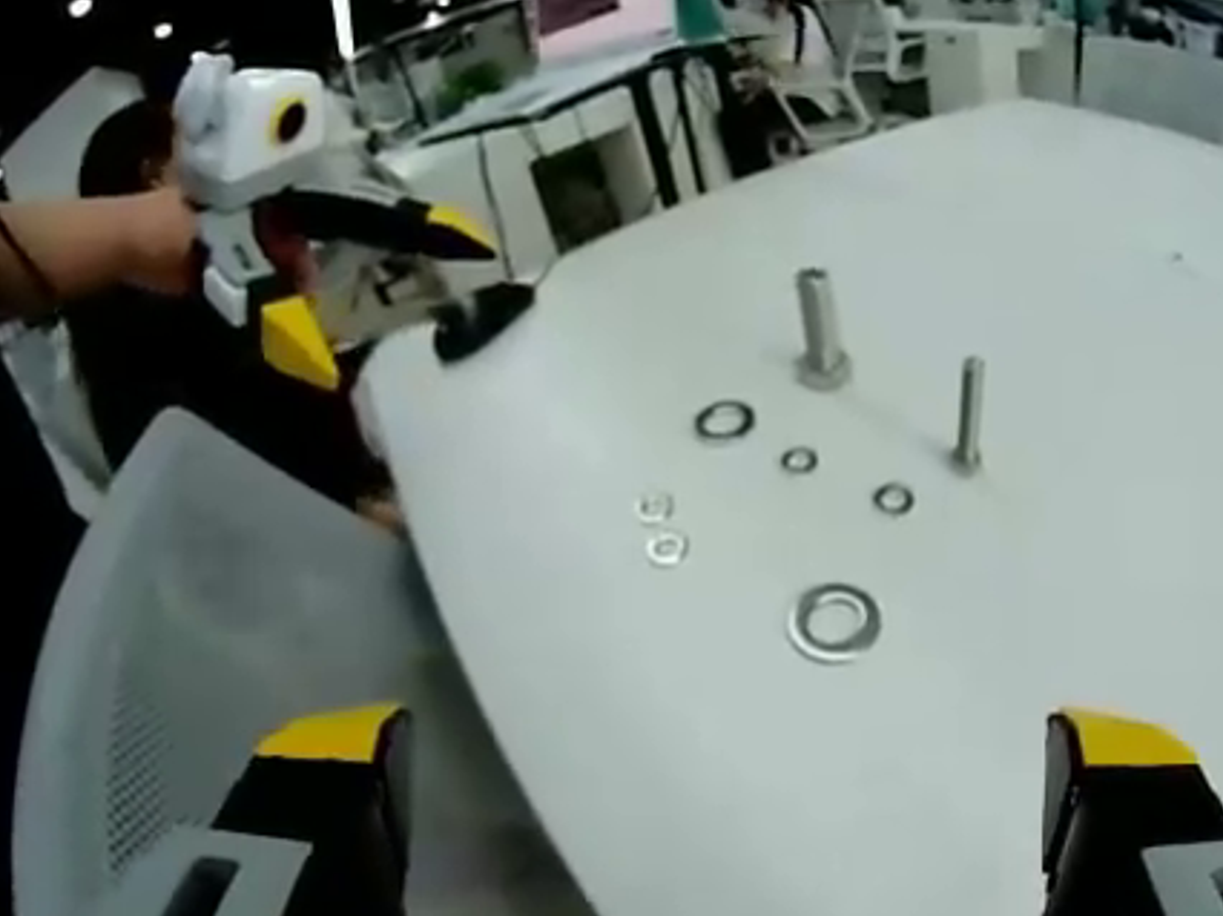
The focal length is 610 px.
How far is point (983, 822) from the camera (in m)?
0.155
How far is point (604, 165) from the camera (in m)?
2.235
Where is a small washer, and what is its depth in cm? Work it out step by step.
Position in the image: (828, 598)
Endpoints: (790, 623), (879, 623)
Size in pixels = 879 - 790 = 89 px
Physical size ≈ 3.5 cm
Distance from the camera = focal length * physical size / size in pixels = 610 * 3.5 / 89 = 24.0 cm
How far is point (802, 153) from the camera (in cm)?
203.8
